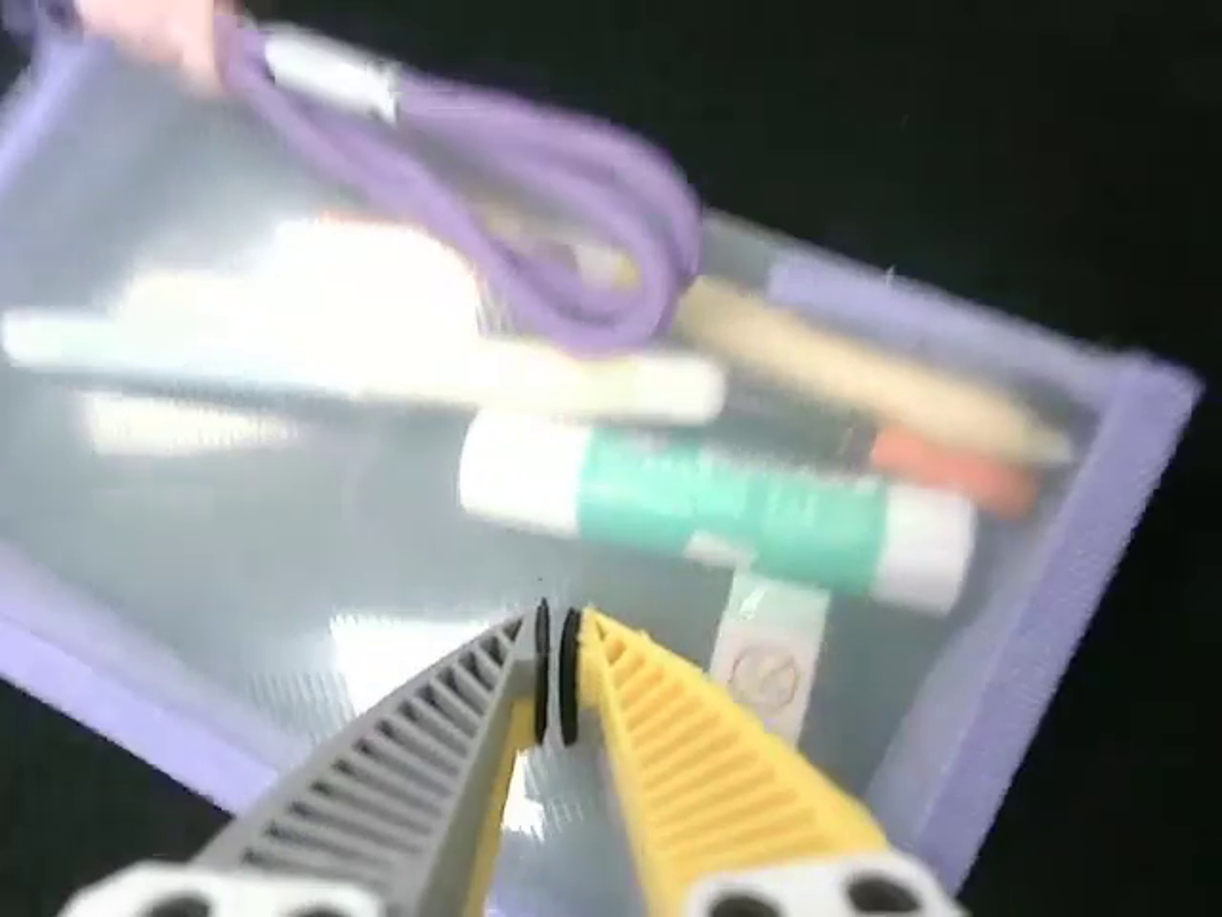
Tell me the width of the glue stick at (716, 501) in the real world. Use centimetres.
My estimate is 2.2 centimetres.
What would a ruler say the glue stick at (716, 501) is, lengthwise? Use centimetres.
around 9.9 centimetres
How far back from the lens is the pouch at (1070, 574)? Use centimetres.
That's 14.8 centimetres.
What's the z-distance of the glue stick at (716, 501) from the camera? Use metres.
0.165 metres or so.
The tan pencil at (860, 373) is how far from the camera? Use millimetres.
Estimated at 166 millimetres.
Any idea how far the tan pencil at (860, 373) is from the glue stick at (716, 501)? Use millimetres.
That's roughly 37 millimetres.
